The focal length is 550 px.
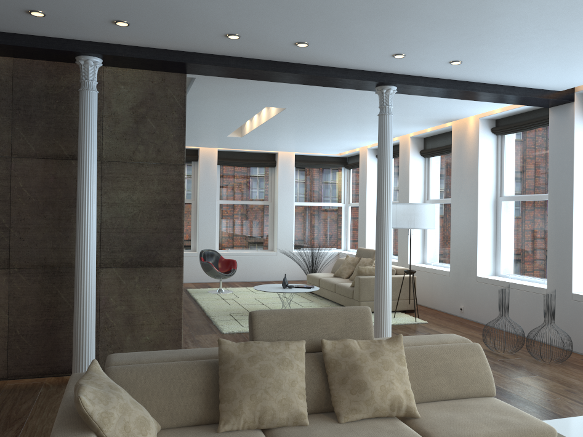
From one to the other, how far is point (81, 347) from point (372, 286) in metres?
4.78

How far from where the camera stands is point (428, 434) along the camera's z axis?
2.87m

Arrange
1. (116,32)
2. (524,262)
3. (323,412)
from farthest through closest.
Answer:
(524,262)
(116,32)
(323,412)

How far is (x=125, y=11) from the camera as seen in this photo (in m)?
4.01

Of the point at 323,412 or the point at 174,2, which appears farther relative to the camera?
the point at 174,2

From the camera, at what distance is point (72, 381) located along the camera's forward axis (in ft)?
9.90

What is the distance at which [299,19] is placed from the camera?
4101 mm

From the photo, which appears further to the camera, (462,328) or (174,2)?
(462,328)

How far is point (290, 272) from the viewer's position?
12821 millimetres

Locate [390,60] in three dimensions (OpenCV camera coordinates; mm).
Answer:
(926, -1490, 5105)

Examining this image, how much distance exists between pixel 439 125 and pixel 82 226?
20.3 feet

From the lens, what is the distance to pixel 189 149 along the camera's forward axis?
12.4m

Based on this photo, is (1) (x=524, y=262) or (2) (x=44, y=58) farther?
(1) (x=524, y=262)

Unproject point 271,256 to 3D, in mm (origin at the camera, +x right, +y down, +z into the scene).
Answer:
(-455, 892, 12680)

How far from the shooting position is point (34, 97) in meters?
5.00

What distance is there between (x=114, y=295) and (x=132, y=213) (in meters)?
0.79

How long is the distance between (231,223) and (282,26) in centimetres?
874

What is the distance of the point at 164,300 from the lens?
5.35 meters

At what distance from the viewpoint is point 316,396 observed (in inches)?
123

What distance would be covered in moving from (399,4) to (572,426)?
9.96ft

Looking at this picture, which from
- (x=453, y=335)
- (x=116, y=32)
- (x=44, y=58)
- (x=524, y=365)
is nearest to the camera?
(x=453, y=335)

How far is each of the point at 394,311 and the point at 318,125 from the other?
3.24 m

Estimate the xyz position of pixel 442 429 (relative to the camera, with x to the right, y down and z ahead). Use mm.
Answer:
(805, 1125, 2909)
